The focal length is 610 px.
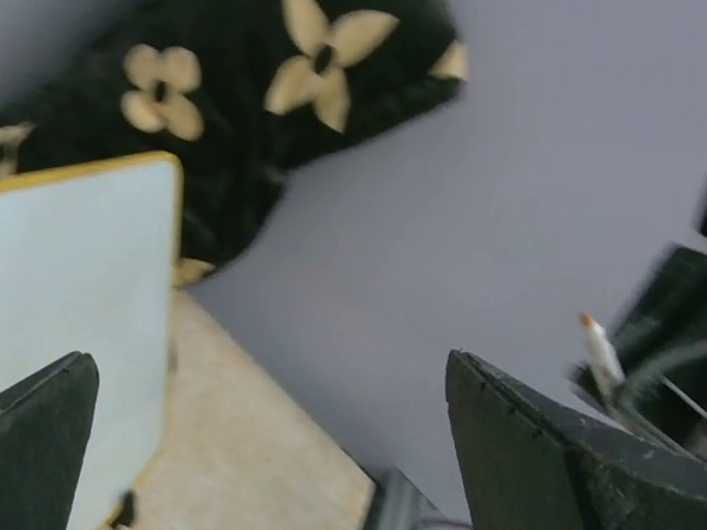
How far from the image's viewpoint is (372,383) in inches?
36.70

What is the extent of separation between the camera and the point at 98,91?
0.653m

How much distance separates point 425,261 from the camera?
2.894ft

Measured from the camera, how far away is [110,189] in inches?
15.45

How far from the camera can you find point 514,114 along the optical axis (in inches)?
32.45

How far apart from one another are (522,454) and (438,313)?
0.793 m

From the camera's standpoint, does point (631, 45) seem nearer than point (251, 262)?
Yes

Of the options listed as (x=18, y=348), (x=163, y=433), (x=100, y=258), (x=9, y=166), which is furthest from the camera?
(x=9, y=166)

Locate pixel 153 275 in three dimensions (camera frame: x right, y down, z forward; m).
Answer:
(-0.165, 0.009, 0.482)

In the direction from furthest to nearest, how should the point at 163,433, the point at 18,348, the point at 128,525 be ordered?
the point at 163,433 → the point at 128,525 → the point at 18,348

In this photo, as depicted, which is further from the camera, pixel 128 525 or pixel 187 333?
pixel 187 333

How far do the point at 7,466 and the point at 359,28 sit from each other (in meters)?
0.650

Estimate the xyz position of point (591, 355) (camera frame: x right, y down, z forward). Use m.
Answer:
(0.107, 0.042, 0.292)

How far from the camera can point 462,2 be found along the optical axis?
80.7cm

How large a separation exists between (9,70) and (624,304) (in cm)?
85.5

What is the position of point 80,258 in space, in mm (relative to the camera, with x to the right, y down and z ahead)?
(-173, -4, 364)

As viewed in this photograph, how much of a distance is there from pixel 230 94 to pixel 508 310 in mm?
481

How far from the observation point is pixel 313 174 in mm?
884

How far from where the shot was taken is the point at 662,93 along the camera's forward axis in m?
0.791

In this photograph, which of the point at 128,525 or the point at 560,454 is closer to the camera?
the point at 560,454

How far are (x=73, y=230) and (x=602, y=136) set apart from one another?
2.226 ft

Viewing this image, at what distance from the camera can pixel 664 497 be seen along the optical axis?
71mm

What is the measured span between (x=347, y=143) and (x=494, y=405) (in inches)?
24.64
